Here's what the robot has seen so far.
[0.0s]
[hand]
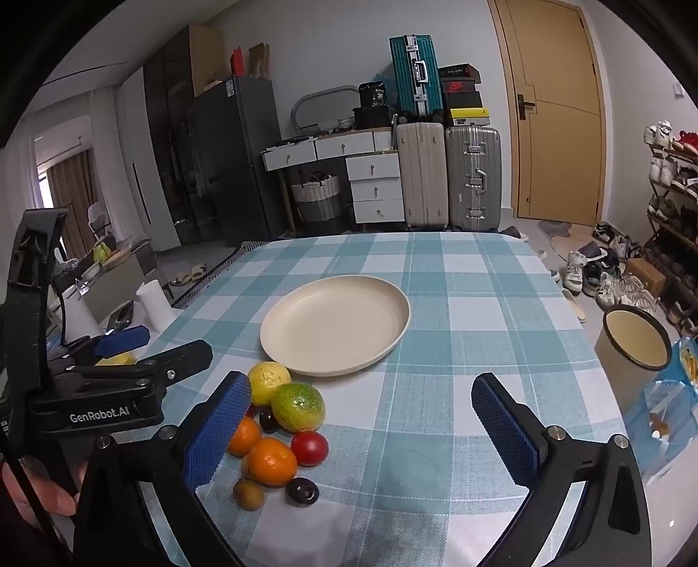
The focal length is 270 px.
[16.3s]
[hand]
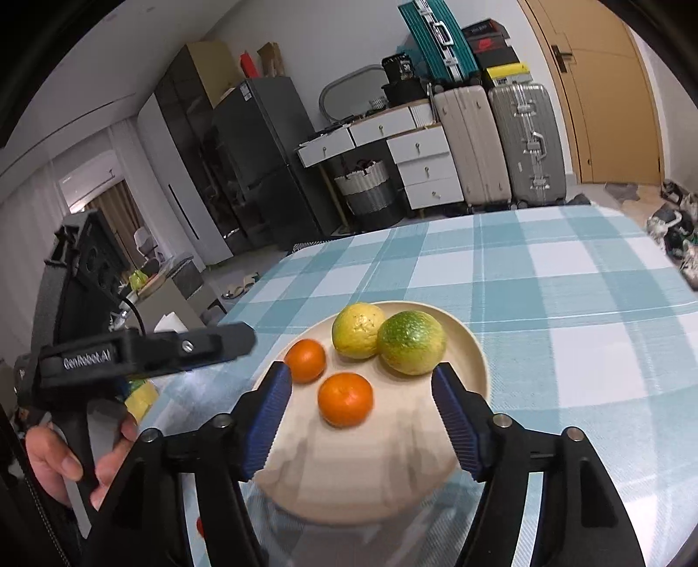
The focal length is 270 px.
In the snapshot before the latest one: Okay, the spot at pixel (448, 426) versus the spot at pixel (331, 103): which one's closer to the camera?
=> It looks like the spot at pixel (448, 426) is nearer.
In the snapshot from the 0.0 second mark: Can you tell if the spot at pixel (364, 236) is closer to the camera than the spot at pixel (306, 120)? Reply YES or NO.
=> YES.
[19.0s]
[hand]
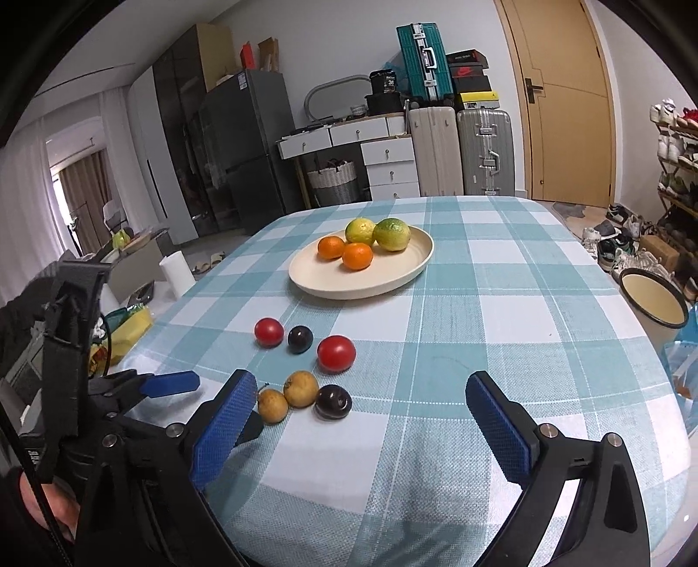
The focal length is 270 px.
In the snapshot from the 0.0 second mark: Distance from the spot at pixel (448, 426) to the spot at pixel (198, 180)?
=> About 3.02m.
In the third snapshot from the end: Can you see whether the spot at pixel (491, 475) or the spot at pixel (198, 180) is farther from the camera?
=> The spot at pixel (198, 180) is deeper.
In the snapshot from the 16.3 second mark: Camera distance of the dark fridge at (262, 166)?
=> Roughly 1.96m.
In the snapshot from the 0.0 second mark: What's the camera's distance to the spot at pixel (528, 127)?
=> Its depth is about 1.64m.
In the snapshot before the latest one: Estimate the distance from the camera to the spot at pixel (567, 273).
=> 0.23m from the camera.
